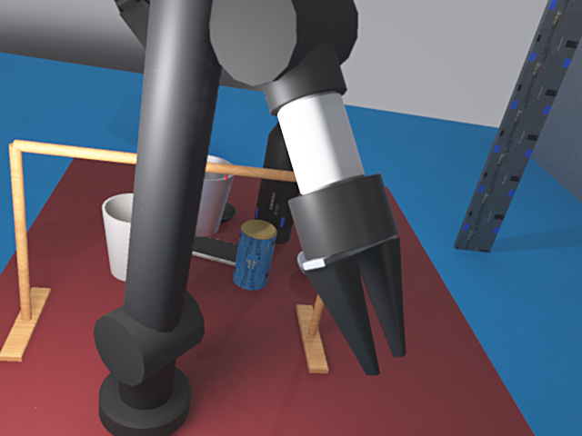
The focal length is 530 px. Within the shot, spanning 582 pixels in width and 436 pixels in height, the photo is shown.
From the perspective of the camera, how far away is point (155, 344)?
61.9 centimetres

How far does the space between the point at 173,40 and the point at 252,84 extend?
7.9 cm

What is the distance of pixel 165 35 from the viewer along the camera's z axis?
457 mm

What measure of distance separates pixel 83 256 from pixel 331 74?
72.9 centimetres

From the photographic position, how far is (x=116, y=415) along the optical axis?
67.1cm

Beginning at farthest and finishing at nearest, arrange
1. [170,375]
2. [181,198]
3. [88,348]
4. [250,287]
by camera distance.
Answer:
[250,287], [88,348], [170,375], [181,198]

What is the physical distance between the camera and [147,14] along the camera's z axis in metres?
0.754

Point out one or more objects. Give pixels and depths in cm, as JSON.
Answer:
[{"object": "can", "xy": [254, 254], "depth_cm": 96.2}]

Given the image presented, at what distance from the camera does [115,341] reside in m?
0.628

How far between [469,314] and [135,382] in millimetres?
2332

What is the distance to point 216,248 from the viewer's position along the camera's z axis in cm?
109.6

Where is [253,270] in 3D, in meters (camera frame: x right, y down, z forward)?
(-0.069, 0.096, 0.978)

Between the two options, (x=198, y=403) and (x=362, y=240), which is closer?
(x=362, y=240)

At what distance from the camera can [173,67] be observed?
1.534 ft

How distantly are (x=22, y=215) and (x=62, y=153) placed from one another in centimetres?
11.3

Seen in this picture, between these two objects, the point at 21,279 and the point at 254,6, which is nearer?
the point at 254,6

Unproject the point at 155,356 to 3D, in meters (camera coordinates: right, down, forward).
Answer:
(-0.158, 0.161, 0.619)

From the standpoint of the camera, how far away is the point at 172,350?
64.1cm
